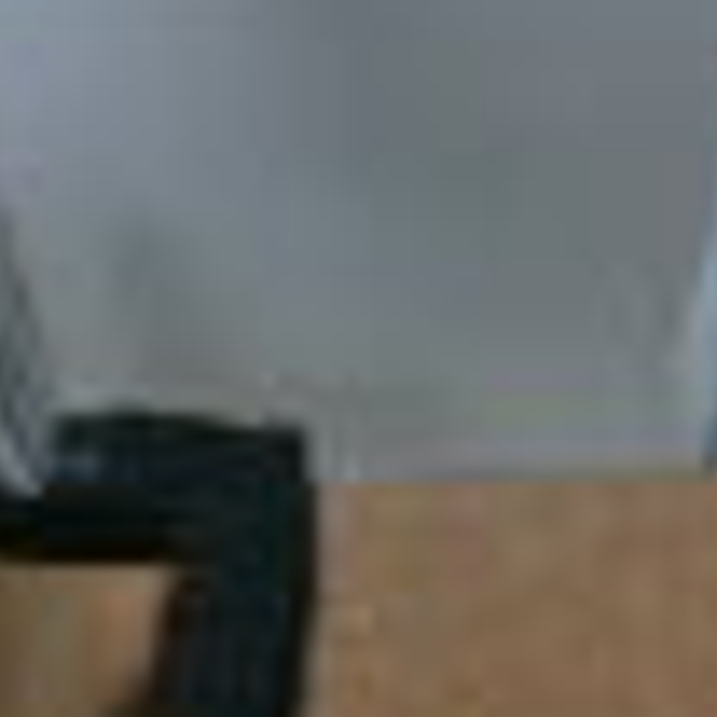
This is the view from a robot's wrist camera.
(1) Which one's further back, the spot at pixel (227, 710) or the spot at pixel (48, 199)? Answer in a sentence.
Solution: In terms of distance to the camera, between the spot at pixel (227, 710) and the spot at pixel (48, 199) the larger belongs to the spot at pixel (48, 199).
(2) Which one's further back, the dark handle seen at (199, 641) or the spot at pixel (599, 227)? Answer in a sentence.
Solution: In terms of distance to the camera, between the dark handle seen at (199, 641) and the spot at pixel (599, 227) the larger belongs to the spot at pixel (599, 227).
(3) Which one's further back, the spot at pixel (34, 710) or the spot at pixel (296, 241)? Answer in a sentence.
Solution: In terms of distance to the camera, between the spot at pixel (34, 710) and the spot at pixel (296, 241) the larger belongs to the spot at pixel (296, 241).
